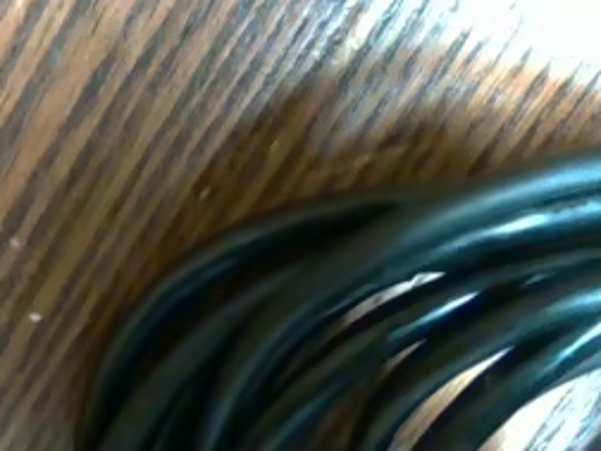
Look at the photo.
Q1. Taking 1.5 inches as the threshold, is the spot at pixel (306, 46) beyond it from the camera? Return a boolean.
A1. True

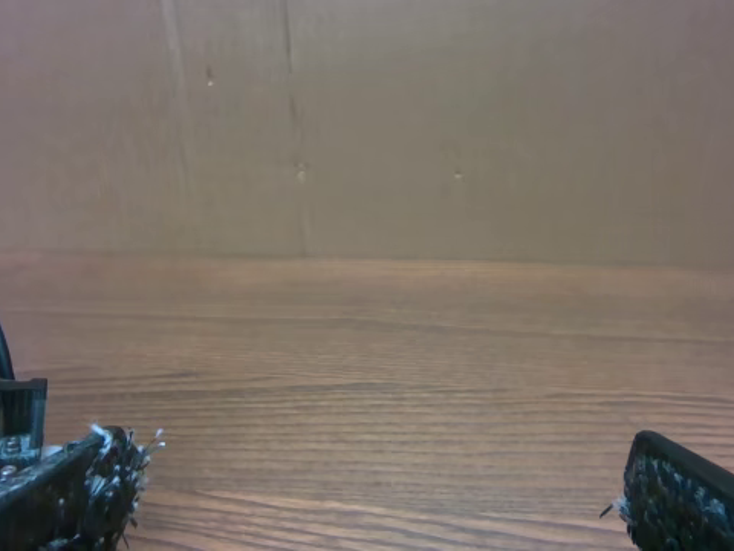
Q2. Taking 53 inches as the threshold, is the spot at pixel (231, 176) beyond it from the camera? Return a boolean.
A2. False

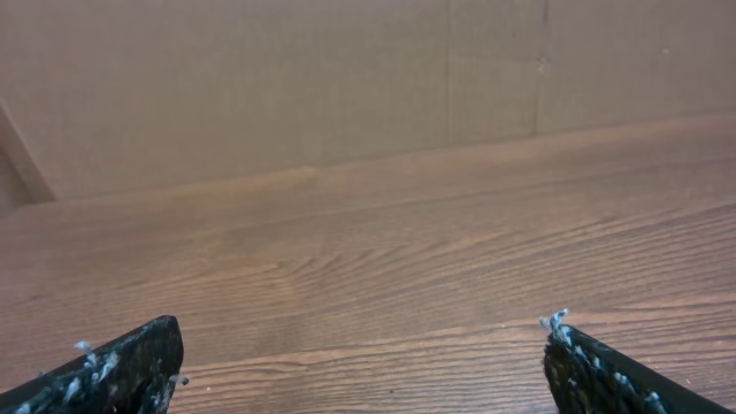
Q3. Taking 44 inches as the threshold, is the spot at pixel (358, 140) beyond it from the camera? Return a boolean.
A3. False

